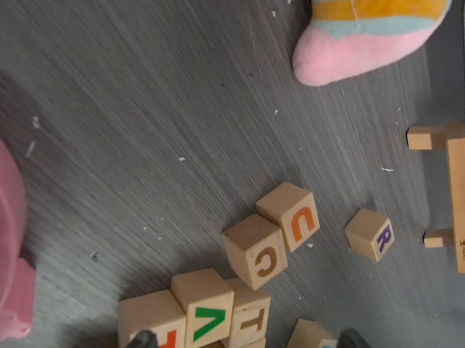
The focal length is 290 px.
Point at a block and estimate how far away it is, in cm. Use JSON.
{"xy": [287, 206], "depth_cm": 18.5}
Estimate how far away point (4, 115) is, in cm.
11.7
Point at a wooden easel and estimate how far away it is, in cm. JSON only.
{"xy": [450, 138], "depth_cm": 25.5}
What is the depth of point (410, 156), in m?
0.31
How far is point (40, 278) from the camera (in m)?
0.14
